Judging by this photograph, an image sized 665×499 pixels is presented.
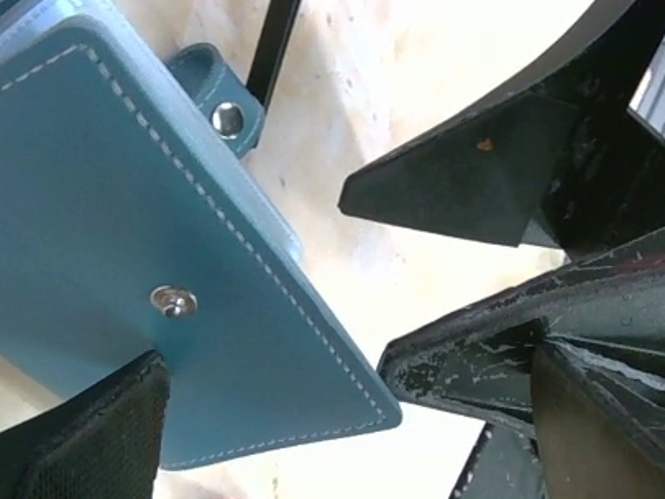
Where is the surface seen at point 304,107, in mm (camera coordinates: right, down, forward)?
(-10, -49, 247)

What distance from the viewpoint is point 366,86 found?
0.903 ft

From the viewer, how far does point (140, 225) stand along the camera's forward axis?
122 mm

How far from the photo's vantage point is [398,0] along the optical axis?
0.958ft

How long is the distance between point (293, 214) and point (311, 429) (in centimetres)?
10.0

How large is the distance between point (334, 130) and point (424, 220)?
58mm

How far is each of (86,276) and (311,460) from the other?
0.140 meters

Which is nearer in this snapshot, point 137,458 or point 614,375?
point 137,458

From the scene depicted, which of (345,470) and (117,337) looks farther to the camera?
(345,470)

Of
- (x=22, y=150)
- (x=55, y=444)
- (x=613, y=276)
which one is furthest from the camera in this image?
(x=613, y=276)

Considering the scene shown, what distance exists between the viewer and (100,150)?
112 mm

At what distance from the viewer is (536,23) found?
0.396 meters

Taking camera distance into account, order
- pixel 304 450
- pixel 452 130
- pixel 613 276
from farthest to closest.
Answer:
pixel 304 450 > pixel 452 130 > pixel 613 276

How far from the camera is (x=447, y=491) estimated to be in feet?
1.039

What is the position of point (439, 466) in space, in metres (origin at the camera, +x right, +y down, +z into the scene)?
(0.048, 0.097, 0.312)

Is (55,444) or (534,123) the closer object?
(55,444)

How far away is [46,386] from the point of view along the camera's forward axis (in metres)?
0.158

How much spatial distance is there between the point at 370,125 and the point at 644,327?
0.504 feet

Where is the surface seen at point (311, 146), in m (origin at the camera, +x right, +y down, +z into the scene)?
(-0.007, -0.036, 0.250)

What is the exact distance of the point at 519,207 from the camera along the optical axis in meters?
0.222

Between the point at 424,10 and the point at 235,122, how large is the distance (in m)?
0.148

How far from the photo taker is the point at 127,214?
0.394 feet

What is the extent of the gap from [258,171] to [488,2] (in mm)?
188
